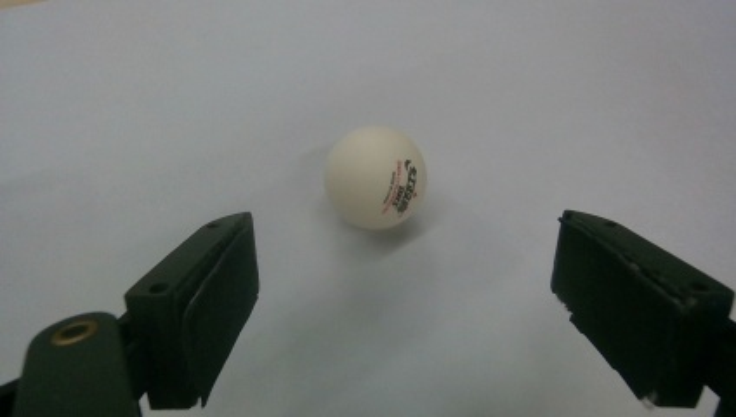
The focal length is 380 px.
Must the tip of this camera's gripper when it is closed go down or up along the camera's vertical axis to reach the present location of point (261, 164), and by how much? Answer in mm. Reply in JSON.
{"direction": "up", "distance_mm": 28}

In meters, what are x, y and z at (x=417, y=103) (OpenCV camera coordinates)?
(0.026, -0.056, 0.199)

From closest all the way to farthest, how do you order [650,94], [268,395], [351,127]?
1. [268,395]
2. [351,127]
3. [650,94]

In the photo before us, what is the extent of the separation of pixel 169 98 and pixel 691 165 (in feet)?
0.883

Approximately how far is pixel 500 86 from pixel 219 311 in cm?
19.3

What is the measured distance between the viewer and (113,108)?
7.00 inches

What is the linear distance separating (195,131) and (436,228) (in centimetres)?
12.0

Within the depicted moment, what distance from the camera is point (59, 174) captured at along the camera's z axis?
0.159 m

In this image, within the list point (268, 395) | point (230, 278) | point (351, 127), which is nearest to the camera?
point (230, 278)

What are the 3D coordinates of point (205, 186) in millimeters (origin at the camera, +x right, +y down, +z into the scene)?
(-70, -10, 162)

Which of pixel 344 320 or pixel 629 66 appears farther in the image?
pixel 629 66

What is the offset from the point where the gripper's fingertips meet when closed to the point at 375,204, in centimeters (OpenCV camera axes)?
(-0.7, -0.9, 1.9)

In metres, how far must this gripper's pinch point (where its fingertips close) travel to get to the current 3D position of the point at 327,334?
0.051

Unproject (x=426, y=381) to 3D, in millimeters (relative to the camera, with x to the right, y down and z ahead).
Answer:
(20, 60, 132)

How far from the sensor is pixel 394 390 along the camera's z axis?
0.425ft

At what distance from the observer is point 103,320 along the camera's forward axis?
66mm

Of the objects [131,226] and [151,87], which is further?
[151,87]

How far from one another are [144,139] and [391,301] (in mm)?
132

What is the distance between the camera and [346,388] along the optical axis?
0.128m

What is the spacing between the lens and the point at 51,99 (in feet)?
0.580

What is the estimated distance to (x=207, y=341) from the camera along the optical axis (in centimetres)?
7.4

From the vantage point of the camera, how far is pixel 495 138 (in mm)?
192

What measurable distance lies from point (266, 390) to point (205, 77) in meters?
0.154

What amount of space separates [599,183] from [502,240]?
65 mm

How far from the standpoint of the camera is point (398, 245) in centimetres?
15.7

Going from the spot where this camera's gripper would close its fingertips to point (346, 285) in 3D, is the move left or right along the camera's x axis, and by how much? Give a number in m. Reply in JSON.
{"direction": "left", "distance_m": 0.018}

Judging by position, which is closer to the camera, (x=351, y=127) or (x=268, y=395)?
(x=268, y=395)
